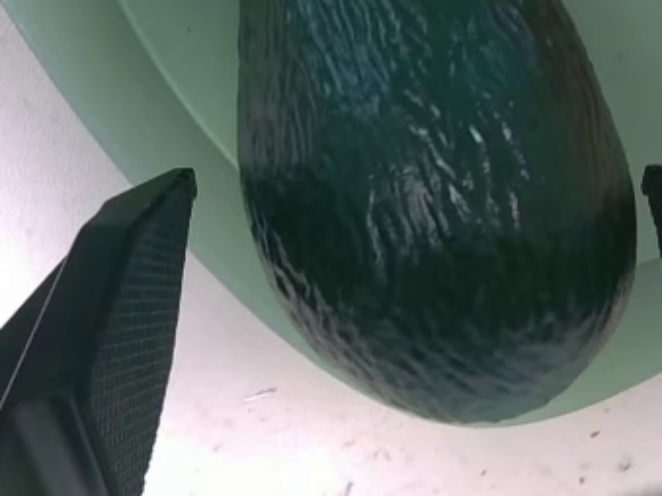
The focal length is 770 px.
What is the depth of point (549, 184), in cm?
10.2
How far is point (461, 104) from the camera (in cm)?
10.1
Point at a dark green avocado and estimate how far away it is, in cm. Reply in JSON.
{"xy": [436, 172], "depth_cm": 10.0}
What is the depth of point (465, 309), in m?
0.103
